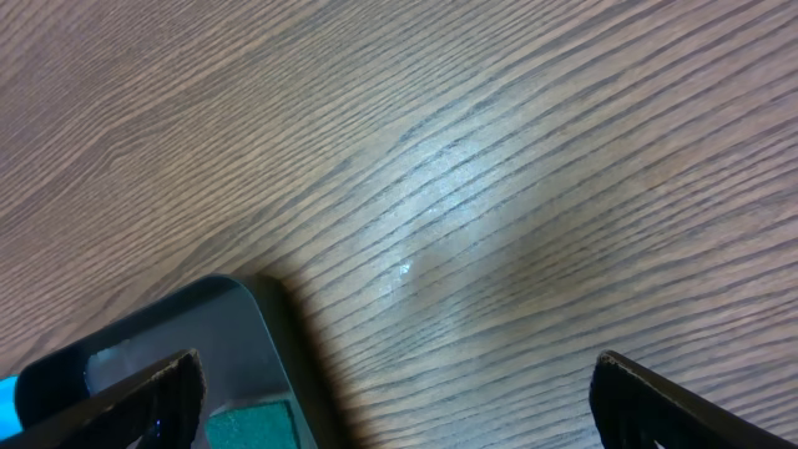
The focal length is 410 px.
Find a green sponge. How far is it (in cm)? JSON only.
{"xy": [256, 425], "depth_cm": 24.5}
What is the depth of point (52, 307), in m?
0.293
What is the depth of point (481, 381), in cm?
22.3
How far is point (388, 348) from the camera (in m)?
0.235
